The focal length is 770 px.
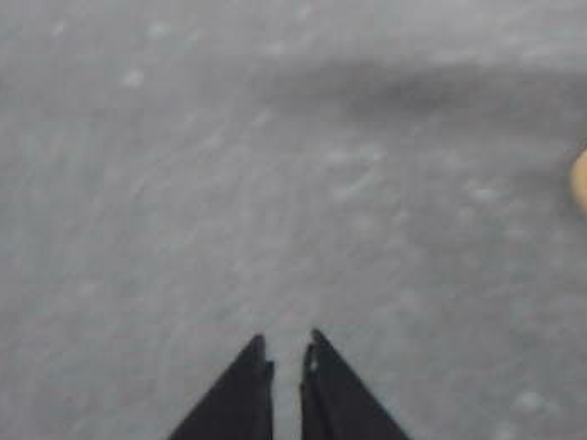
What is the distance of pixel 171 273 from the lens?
32.2 cm

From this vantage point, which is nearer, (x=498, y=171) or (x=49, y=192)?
(x=49, y=192)

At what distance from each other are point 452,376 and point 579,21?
0.422m

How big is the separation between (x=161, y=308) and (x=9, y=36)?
0.270 metres

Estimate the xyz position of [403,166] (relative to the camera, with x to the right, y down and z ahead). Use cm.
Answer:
(5.9, -2.9, 41.0)

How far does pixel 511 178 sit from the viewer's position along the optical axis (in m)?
0.412

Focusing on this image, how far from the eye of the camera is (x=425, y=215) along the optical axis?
1.232ft

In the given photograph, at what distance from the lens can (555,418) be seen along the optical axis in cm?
28.2

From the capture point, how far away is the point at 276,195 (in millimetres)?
376

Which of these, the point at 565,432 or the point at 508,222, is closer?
the point at 565,432

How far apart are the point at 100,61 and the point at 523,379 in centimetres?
31.5

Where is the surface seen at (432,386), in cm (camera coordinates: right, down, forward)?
(5.1, 6.1, 28.8)

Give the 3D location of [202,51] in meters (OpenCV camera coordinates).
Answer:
(-0.060, -0.111, 0.499)

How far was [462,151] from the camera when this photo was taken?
0.429 metres

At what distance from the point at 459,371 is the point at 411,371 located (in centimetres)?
1.8

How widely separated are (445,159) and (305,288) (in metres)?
0.138

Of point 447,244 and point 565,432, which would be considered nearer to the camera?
point 565,432

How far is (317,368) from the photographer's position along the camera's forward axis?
4.56 inches

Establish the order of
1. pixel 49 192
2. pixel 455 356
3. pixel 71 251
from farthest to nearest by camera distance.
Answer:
1. pixel 49 192
2. pixel 71 251
3. pixel 455 356

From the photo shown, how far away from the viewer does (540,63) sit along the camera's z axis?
538 millimetres

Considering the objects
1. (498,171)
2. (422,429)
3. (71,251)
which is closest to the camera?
(422,429)

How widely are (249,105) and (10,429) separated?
0.800ft

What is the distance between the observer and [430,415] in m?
0.277
